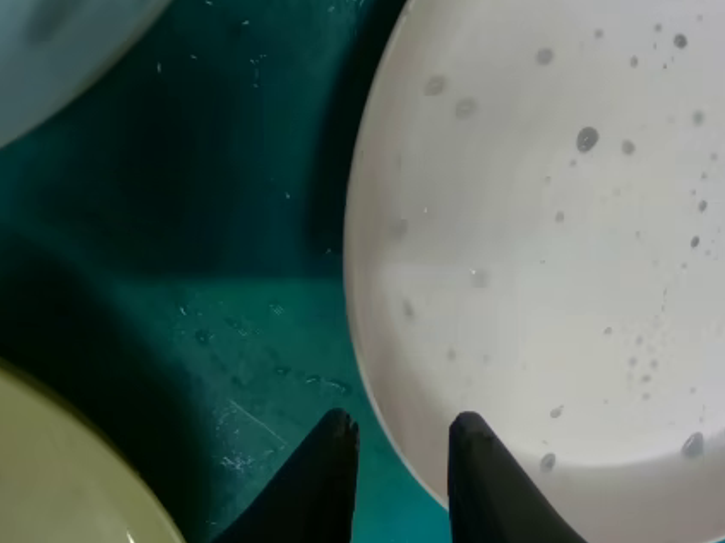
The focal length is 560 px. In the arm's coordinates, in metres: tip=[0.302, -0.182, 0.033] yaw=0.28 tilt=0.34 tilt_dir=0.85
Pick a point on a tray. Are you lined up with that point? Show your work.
Tray: at (247, 225)
Where the gripper would land: (360, 358)
Gap right in the picture ≈ -0.022 m
Gap up in the picture ≈ 0.030 m
Picture right, in the arm's axes = (cos(yaw), sin(yaw)) = (cos(0.28), sin(0.28)) = (0.961, 0.276)
Picture up, in the arm's axes = (-sin(yaw), cos(yaw)) = (-0.276, 0.961)
Move = gap right · picture right + gap up · picture up = -0.022 · (0.961, 0.276) + 0.030 · (-0.276, 0.961) = (-0.029, 0.023) m
New position = tip + move = (0.302, -0.182) + (-0.029, 0.023) = (0.273, -0.159) m
Length of the move = √((-0.029)² + 0.023²) = 0.037 m
Lined up (within 0.02 m)? 0.037 ≥ 0.02, so no
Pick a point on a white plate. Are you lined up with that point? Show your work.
White plate: at (626, 225)
Where the gripper would land: (360, 358)
Gap right in the picture ≈ 0.070 m
Gap up in the picture ≈ 0.025 m
Picture right, in the arm's axes = (cos(yaw), sin(yaw)) = (cos(0.28), sin(0.28)) = (0.961, 0.276)
Picture up, in the arm's axes = (-sin(yaw), cos(yaw)) = (-0.276, 0.961)
Move = gap right · picture right + gap up · picture up = 0.070 · (0.961, 0.276) + 0.025 · (-0.276, 0.961) = (0.060, 0.043) m
New position = tip + move = (0.302, -0.182) + (0.060, 0.043) = (0.362, -0.139) m
Length of the move = √(0.060² + 0.043²) = 0.074 m
Lined up (within 0.02 m)? 0.074 ≥ 0.02, so no
